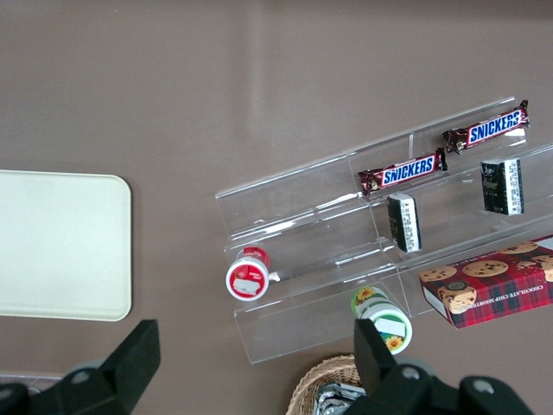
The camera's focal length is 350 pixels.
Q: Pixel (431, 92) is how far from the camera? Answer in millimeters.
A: 563mm
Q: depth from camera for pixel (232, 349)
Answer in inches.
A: 24.3in
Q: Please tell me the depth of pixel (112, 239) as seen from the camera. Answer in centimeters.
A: 60.1cm
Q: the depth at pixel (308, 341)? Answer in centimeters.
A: 50.4cm
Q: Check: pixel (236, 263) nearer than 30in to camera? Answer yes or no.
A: Yes
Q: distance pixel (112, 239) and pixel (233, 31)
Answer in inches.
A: 16.1in
